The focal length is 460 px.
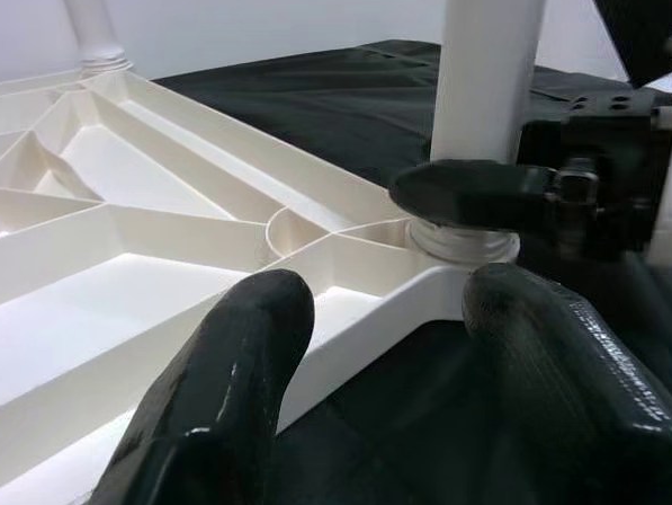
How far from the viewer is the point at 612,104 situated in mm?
167

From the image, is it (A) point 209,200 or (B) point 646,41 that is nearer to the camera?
(B) point 646,41

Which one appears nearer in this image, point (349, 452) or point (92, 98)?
point (349, 452)

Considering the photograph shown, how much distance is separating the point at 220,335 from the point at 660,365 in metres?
0.198

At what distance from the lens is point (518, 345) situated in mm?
75

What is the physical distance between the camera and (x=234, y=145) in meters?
0.342

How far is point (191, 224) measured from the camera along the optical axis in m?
0.248

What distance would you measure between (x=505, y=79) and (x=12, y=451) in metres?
0.206

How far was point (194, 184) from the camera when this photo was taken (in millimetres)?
314

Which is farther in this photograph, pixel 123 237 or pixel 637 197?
pixel 123 237

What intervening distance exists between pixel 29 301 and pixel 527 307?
25.2cm

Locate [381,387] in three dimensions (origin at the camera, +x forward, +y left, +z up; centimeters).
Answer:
(18.8, -1.9, -5.5)

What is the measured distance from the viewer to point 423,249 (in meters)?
0.199

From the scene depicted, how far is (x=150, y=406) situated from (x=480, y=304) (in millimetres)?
64

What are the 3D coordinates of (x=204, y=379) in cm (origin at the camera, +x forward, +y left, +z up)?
(6.1, 1.7, -1.7)

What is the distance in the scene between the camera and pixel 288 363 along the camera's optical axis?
0.088 metres

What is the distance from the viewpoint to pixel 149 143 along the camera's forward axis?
356 mm

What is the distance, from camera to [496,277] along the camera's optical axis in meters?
0.088

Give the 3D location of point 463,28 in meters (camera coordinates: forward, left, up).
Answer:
(0.162, -0.045, 0.080)

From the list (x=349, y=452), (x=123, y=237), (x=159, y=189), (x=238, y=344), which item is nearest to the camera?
(x=238, y=344)

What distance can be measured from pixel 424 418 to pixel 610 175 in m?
0.112

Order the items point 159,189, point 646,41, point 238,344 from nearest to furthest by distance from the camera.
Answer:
point 238,344 → point 646,41 → point 159,189

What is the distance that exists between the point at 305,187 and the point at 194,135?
0.141 meters
